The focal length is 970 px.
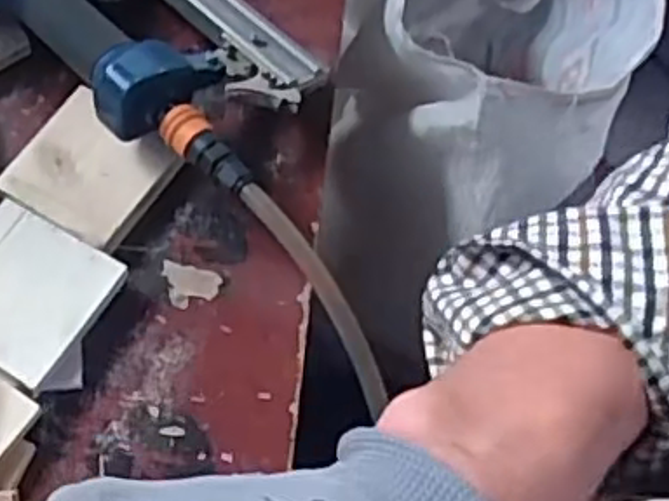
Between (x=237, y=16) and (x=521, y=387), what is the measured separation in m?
0.385

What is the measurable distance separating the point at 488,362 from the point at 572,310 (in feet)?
0.112

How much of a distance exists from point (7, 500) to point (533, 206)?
1.185 ft

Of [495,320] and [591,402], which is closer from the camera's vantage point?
[591,402]

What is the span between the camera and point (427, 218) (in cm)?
98.9

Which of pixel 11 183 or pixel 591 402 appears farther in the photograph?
pixel 11 183

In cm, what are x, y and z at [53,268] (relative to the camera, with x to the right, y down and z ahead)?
(-16.2, 1.1, 54.7)

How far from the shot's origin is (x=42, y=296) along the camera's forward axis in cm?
53.8

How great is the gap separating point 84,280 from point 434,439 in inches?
11.91

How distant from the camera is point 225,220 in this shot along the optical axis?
0.591m

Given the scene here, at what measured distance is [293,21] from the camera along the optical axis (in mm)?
659

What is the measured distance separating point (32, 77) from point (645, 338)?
444 mm

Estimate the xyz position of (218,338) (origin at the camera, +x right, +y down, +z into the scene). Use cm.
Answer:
(-6.7, 5.1, 55.8)

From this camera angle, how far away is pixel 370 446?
0.983ft

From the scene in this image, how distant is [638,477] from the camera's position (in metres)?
0.355

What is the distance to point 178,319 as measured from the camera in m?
0.560

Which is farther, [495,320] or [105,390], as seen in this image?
[105,390]

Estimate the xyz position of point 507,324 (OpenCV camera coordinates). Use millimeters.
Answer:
(58, 25, 347)

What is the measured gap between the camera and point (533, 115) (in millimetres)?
570

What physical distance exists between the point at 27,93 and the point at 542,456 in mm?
447

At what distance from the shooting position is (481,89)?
22.49 inches

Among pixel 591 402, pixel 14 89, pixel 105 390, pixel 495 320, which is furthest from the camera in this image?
pixel 14 89

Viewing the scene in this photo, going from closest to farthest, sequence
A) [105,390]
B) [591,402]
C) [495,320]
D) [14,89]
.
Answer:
1. [591,402]
2. [495,320]
3. [105,390]
4. [14,89]
